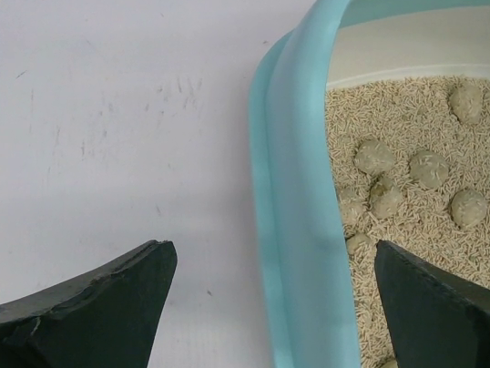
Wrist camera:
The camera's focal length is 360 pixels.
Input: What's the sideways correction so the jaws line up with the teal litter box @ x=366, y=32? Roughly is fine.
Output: Right 74 millimeters
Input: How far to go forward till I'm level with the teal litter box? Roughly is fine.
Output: ~208 millimeters
